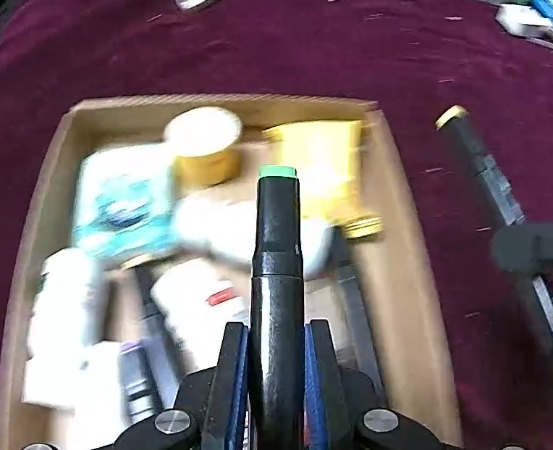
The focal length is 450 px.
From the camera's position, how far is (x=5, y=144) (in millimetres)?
279

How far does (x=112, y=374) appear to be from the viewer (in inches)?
7.80

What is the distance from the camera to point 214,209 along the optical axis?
0.24 m

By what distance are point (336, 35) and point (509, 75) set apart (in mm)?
188

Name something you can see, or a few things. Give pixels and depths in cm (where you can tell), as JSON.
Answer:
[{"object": "maroon cloth", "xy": [197, 39], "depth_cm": 36.6}, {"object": "cardboard box", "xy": [414, 242]}]

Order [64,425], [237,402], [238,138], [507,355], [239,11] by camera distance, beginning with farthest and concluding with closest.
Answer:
[239,11], [238,138], [507,355], [64,425], [237,402]

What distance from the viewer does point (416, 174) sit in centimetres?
31.2

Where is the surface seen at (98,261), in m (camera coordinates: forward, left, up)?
(0.222, 0.094, -0.019)

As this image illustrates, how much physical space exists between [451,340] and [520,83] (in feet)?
0.98

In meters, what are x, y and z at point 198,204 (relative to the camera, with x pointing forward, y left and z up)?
(0.236, 0.042, 0.011)

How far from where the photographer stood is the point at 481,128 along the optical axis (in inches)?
13.72

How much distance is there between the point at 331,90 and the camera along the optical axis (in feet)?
1.14

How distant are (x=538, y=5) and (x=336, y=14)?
1.046 feet

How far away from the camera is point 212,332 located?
20.1 cm

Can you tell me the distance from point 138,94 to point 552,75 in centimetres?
43.7

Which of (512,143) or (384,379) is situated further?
(512,143)

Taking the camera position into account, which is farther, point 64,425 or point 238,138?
point 238,138

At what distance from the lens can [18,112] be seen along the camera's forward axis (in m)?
0.30
